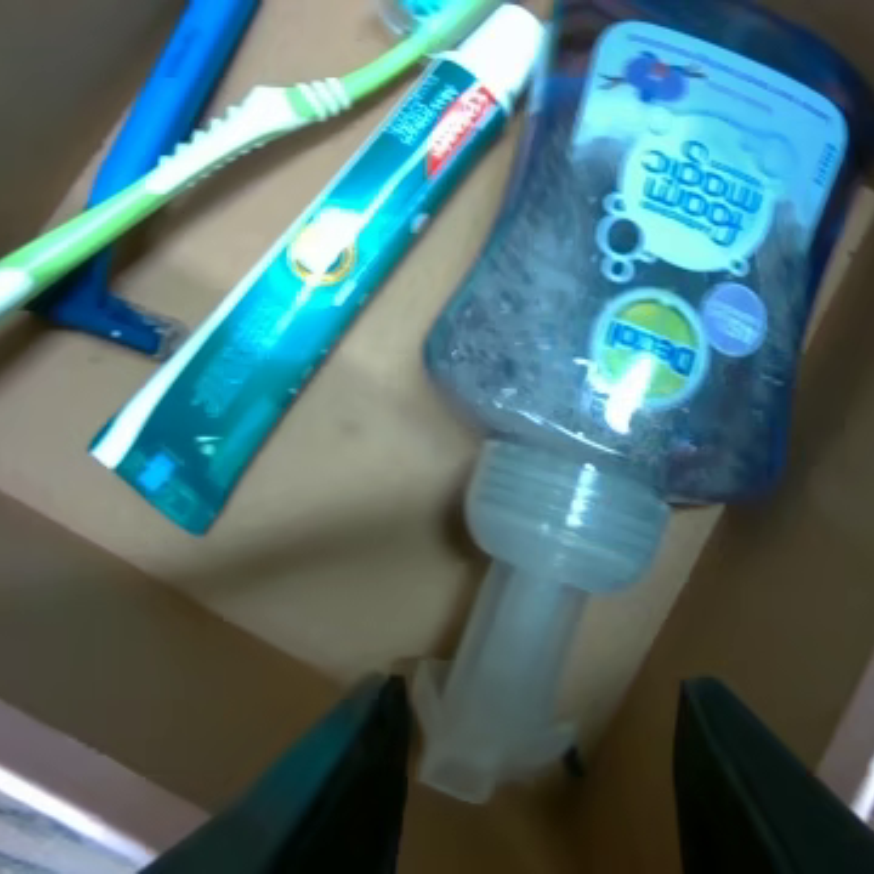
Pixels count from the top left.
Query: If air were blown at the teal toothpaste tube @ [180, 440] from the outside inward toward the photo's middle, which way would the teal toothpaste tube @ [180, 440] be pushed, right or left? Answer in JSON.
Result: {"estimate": "right"}
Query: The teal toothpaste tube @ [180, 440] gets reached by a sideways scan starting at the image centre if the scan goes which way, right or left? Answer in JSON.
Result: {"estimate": "left"}
